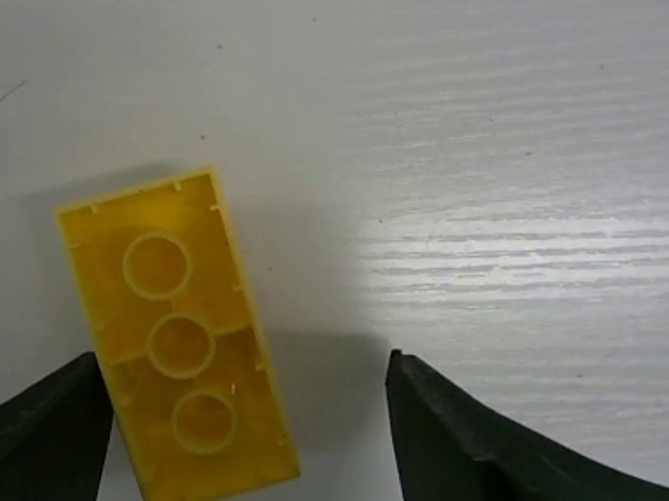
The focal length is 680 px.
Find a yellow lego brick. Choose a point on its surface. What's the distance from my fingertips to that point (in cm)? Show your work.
Where the fingertips would meet: at (247, 367), depth ≈ 14.9 cm
Yellow lego brick: at (164, 294), depth ≈ 12.5 cm
Forward = object depth - fingertip depth = 12.5 - 14.9 = -2.4 cm
Right of the fingertips ≈ -1.4 cm
Down from the fingertips ≈ -1.6 cm
Total distance = √(forward² + right² + down²) = √((-2.4)² + (-1.4)² + (-1.6)²) = 3.2 cm
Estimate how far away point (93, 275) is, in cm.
12.7
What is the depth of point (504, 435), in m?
0.094
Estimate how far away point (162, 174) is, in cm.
14.8
